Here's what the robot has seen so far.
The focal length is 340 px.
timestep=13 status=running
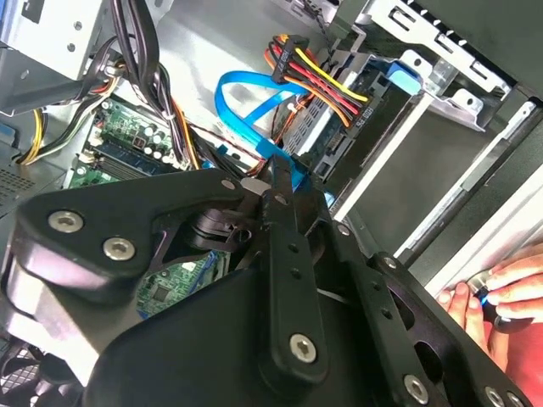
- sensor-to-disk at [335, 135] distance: 18.5 centimetres
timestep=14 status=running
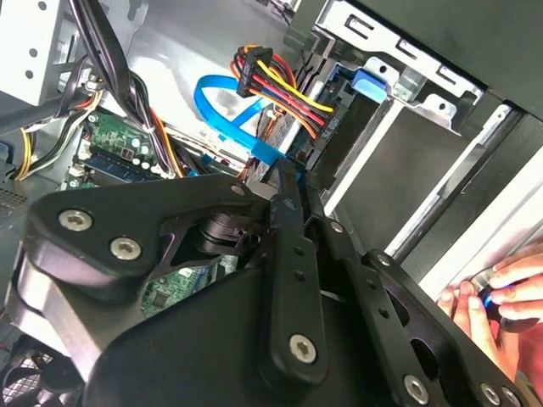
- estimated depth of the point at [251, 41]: 29.5 centimetres
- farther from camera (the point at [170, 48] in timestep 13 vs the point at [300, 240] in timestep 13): the point at [170, 48] in timestep 13
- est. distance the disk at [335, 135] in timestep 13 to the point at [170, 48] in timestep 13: 19.8 centimetres
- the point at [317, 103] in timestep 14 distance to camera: 16.2 centimetres
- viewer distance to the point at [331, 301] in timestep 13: 9.3 centimetres
